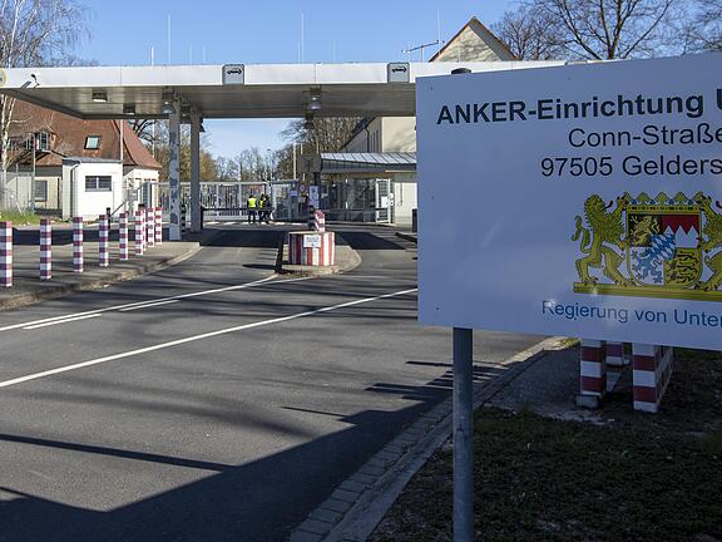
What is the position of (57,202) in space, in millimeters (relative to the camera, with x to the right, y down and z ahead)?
(-20216, -4547, 57708)

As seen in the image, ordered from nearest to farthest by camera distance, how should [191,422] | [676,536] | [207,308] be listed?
[676,536] < [191,422] < [207,308]

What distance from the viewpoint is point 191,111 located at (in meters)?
33.5

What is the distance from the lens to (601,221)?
331cm

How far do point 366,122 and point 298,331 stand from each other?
62904 millimetres

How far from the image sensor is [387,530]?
14.3 ft

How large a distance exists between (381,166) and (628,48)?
14440 millimetres

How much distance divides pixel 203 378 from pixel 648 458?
447 cm

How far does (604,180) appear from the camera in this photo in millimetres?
3297

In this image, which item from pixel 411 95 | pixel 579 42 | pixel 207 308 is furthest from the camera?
pixel 579 42

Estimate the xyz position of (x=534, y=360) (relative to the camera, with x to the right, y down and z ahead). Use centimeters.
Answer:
(183, 95, 903)

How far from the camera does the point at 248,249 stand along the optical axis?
1121 inches

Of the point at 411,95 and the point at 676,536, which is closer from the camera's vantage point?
the point at 676,536

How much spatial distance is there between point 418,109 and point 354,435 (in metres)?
3.37

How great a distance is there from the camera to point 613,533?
423 centimetres

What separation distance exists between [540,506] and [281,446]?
2.14 metres

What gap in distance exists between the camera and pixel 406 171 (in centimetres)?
4845

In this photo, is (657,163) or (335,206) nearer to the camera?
(657,163)

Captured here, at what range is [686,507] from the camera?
453 centimetres

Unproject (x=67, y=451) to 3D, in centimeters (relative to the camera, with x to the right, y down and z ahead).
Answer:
(-201, 123, 594)

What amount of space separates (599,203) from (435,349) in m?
7.00

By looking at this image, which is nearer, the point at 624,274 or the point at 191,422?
the point at 624,274

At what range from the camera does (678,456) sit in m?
5.51
